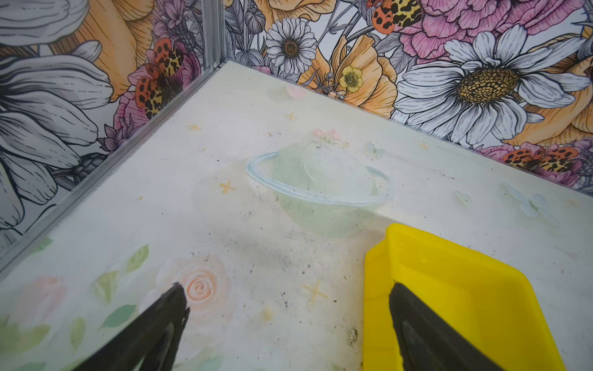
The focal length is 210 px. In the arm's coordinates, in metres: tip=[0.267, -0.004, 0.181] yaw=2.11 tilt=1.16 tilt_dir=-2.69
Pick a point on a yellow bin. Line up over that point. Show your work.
Yellow bin: at (478, 292)
Where the gripper would land: (255, 335)
Gap right in the picture ≈ 0.292 m
Gap up in the picture ≈ 0.043 m
Picture right, in the arm's axes = (cos(yaw), sin(yaw)) = (cos(2.11), sin(2.11)) = (-0.513, 0.858)
Picture up, in the arm's axes = (-sin(yaw), cos(yaw)) = (-0.858, -0.513)
Move = gap right × picture right + gap up × picture up = 0.292 × (-0.513, 0.858) + 0.043 × (-0.858, -0.513) = (-0.187, 0.228) m
Goal = tip + move = (0.267, -0.004) + (-0.187, 0.228) = (0.080, 0.224) m
Length of the move = √((-0.187)² + 0.228²) = 0.295 m
Lined up to begin with (within 0.02 m)? 0.295 ≥ 0.02, so no
